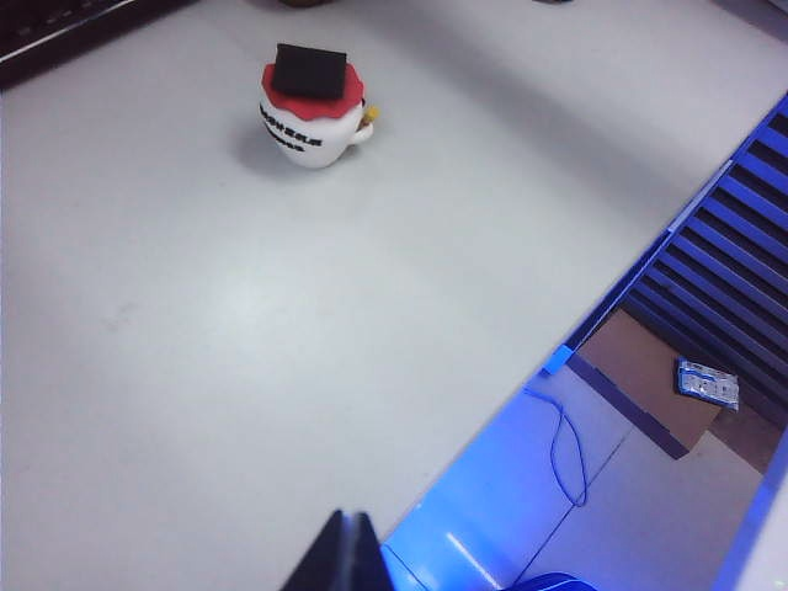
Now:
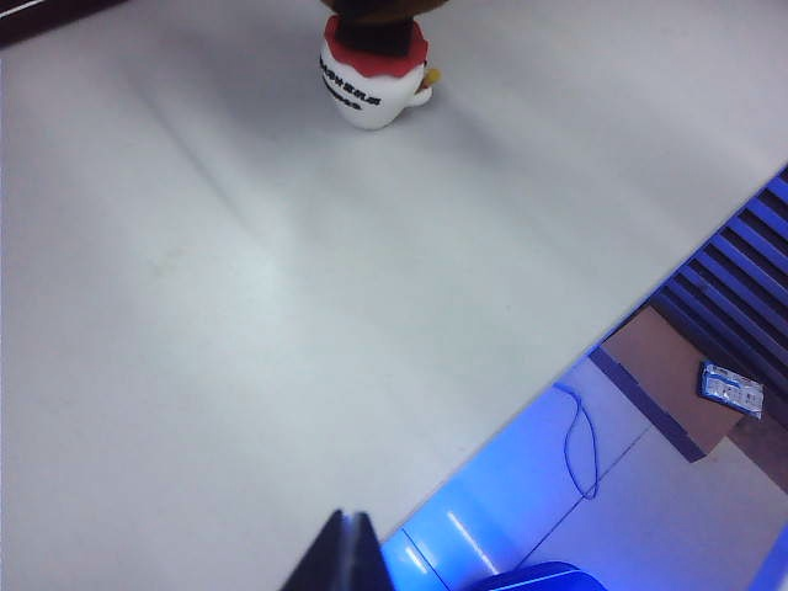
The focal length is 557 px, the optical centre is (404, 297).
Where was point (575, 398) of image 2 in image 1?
[557, 406]
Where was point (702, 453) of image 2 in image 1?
[685, 450]
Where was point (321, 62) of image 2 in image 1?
[262, 109]
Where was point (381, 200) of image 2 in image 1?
[331, 237]
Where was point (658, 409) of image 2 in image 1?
[638, 410]
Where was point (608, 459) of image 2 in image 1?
[595, 465]
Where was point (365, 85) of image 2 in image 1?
[305, 128]
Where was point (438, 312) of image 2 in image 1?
[394, 343]
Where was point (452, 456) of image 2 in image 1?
[416, 486]
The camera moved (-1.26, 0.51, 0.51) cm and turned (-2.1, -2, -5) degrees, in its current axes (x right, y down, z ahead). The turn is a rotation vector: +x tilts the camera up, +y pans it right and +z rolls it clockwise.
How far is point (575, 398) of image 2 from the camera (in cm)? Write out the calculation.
Same point in image 1: (557, 406)
Lens distortion: small
Without the rotation = (557, 406) rotated by (2.1, 2, 5) degrees = (568, 400)
Shift in x = 568 - 575 = -7 px, too small to triangulate
Estimated depth ≈ 112.6 cm
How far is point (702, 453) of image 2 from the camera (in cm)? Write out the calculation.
Same point in image 1: (685, 450)
Lens distortion: small
Without the rotation = (685, 450) rotated by (2.1, 2, 5) degrees = (693, 456)
Shift in x = 693 - 702 = -9 px, too small to triangulate
Estimated depth ≈ 107.2 cm
